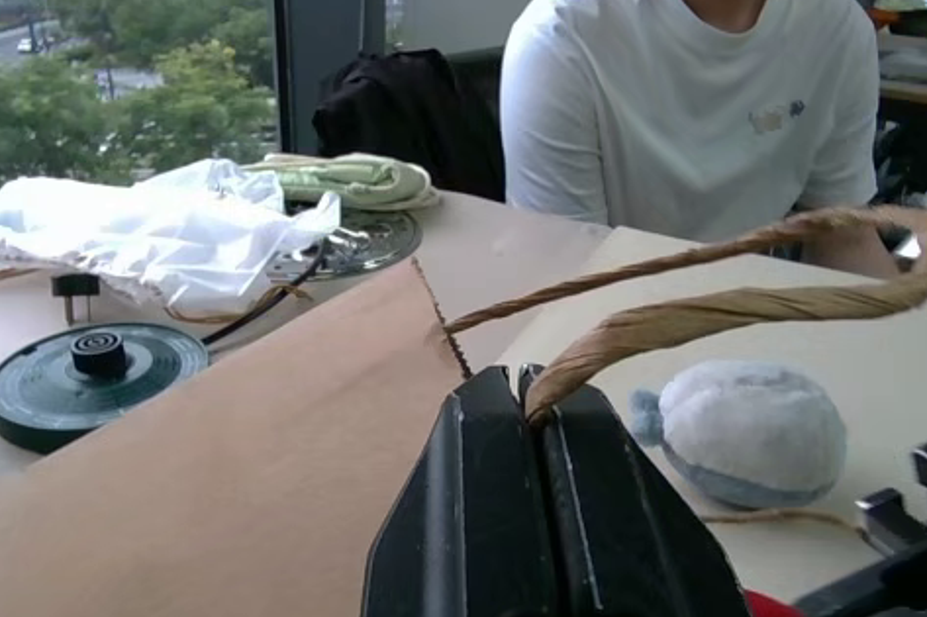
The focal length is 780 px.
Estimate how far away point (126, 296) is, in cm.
54.0
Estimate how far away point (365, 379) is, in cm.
13.8
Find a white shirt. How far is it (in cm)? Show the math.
Position in the image: (653, 120)
Endpoints: (502, 80), (876, 90)
Size in the image = √((876 - 502)² + (90 - 80)²) = 374 px
Physical size ≈ 42.9 cm
Distance from the camera = focal length × physical size / size in the image = 780 × 42.9 / 374 = 89.5 cm
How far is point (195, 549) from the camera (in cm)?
12.9
